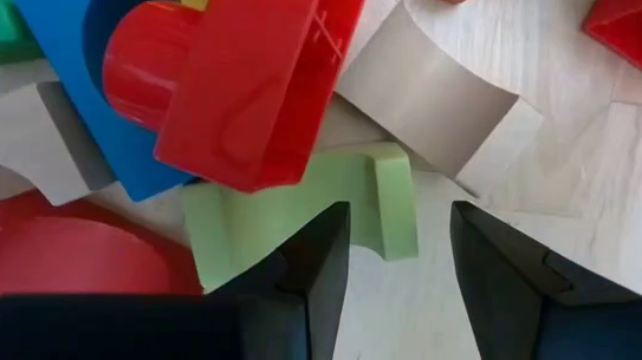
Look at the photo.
Are my fingertips within 100 millimetres of the red block located at x=261, y=65?
yes
